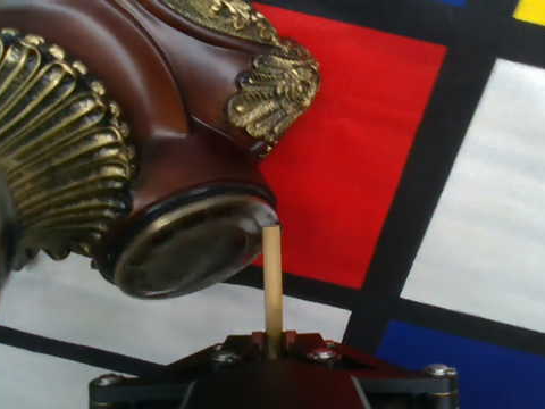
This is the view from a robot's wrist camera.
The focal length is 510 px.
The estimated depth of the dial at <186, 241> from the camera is 231 millimetres.
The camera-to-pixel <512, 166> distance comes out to 289 millimetres.
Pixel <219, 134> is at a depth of 245 millimetres.
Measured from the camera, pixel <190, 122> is 237 millimetres away.
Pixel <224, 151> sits 238 millimetres from the camera.
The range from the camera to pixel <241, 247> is 258 millimetres.
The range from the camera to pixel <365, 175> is 306 millimetres.
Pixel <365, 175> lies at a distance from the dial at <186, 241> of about 125 millimetres.
